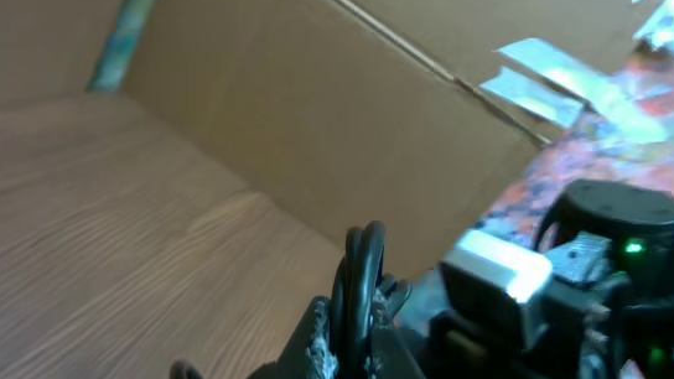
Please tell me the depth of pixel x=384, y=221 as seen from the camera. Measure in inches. 34.3 inches
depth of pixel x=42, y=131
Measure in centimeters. 69.2 centimeters
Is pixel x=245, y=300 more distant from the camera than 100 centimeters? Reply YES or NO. NO
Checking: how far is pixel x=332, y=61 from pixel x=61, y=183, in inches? 19.6 inches
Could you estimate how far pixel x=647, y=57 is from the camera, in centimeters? 66.2 centimeters
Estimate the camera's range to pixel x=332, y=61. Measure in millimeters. 777 millimeters
